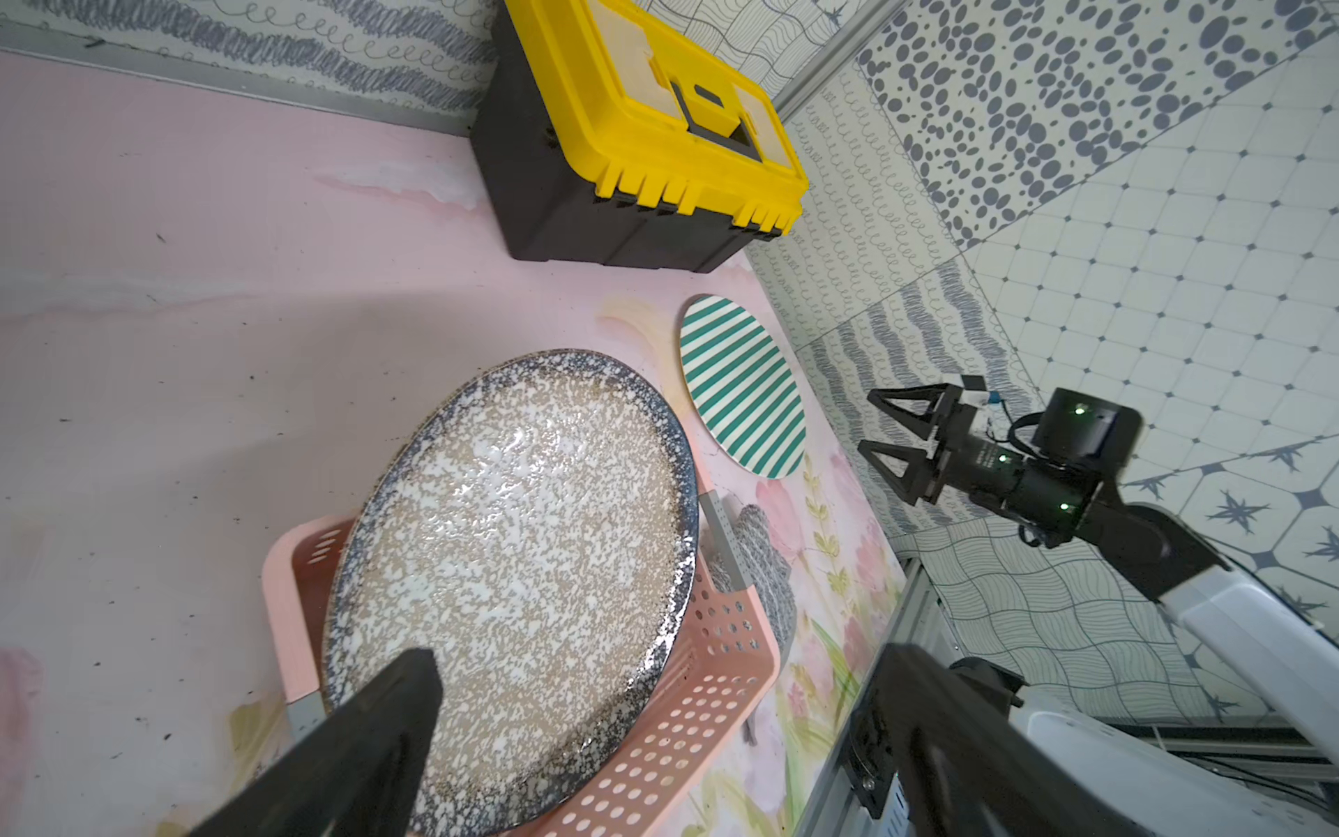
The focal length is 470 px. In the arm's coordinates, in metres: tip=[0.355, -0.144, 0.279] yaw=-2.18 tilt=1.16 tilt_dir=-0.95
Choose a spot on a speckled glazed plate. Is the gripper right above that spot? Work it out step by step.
Speckled glazed plate: pixel (518, 559)
Where the gripper would land: (386, 715)
Gap right in the image ≈ 0.038 m
Gap up in the image ≈ 0.074 m
Image right, in the arm's axes = (cos(yaw), sin(yaw)) = (cos(-2.18), sin(-2.18)) = (-0.572, -0.820)
Image up, in the arm's axes = (-sin(yaw), cos(yaw)) = (0.820, -0.572)
Move = gap right × image right + gap up × image up = 0.038 × (-0.572, -0.820) + 0.074 × (0.820, -0.572) = (0.039, -0.073) m
New position = tip + move = (0.355, -0.144) + (0.039, -0.073) = (0.394, -0.217) m
Length of the move = √(0.039² + (-0.073)²) = 0.083 m
Lined up (within 0.02 m)? 0.083 ≥ 0.02, so no
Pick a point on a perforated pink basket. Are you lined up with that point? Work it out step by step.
Perforated pink basket: pixel (722, 667)
Where the gripper would land: (386, 715)
Gap right in the image ≈ 0.245 m
Gap up in the image ≈ 0.035 m
Image right, in the arm's axes = (cos(yaw), sin(yaw)) = (cos(-2.18), sin(-2.18)) = (-0.572, -0.820)
Image up, in the arm's axes = (-sin(yaw), cos(yaw)) = (0.820, -0.572)
Move = gap right × image right + gap up × image up = 0.245 × (-0.572, -0.820) + 0.035 × (0.820, -0.572) = (-0.111, -0.221) m
New position = tip + move = (0.355, -0.144) + (-0.111, -0.221) = (0.244, -0.365) m
Length of the move = √((-0.111)² + (-0.221)²) = 0.247 m
Lined up (within 0.02 m)? 0.247 ≥ 0.02, so no
